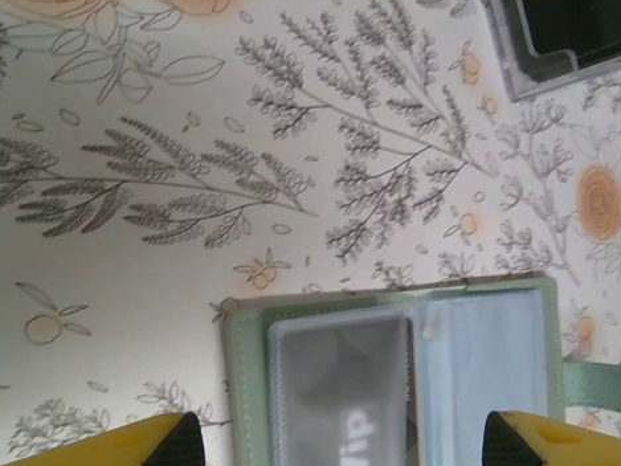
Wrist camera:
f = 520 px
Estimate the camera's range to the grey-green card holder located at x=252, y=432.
around 15.6 cm
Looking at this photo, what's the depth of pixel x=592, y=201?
around 26.0 cm
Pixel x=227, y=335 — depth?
around 16.0 cm
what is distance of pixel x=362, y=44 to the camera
around 19.4 cm
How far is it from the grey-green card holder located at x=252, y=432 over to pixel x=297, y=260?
around 5.7 cm
